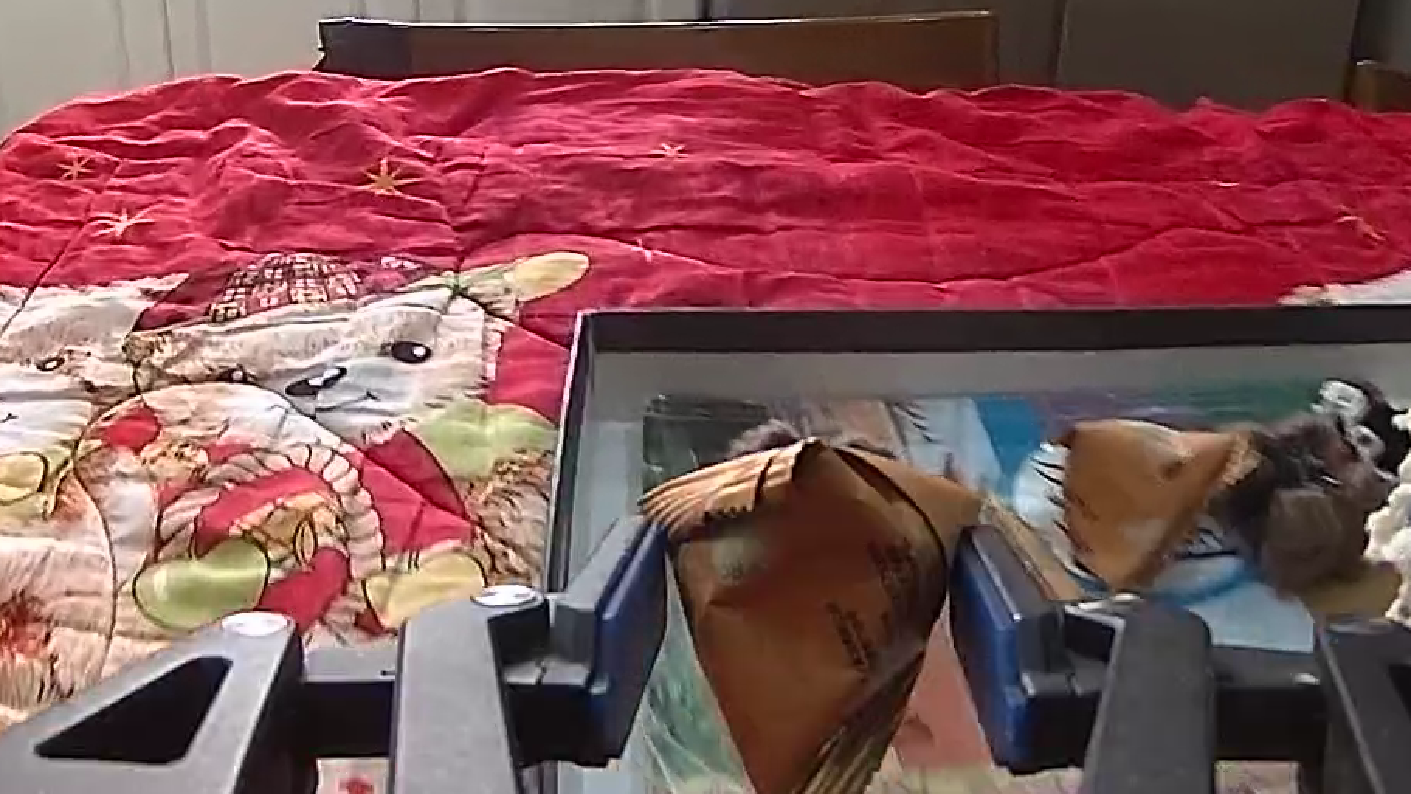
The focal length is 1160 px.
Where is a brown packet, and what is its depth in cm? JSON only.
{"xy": [813, 554], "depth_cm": 13.4}
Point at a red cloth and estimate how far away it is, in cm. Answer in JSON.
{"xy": [692, 189], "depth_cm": 51.2}
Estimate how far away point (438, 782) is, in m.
0.07
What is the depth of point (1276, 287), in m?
0.48
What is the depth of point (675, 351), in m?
0.35
